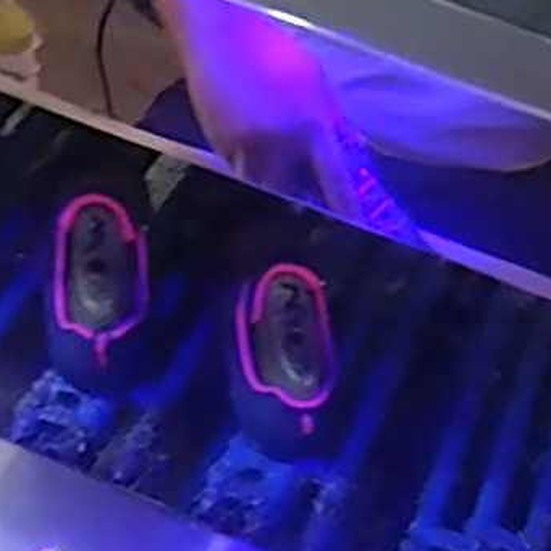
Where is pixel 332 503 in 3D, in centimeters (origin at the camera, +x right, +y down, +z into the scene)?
(4.0, 16.1, 65.3)

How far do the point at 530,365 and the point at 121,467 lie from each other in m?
0.337

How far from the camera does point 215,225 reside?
78.5 centimetres

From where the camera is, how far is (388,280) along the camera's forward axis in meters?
0.821

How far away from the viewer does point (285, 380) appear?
2.004 feet

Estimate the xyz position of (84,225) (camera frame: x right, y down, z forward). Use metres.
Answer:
(-0.130, -0.032, 0.666)

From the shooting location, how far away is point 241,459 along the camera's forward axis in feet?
2.178

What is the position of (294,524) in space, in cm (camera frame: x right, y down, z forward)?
(1.3, 17.3, 63.9)

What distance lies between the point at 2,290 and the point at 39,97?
0.680 feet

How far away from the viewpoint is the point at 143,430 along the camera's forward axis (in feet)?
2.232

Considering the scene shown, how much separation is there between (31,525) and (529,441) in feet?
1.216

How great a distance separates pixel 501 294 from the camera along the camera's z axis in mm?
791

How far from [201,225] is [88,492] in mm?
267

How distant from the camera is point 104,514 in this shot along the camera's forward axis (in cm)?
59.8

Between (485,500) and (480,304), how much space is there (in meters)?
0.187

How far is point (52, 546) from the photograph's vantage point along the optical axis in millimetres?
576

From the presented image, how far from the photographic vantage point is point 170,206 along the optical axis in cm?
81.6
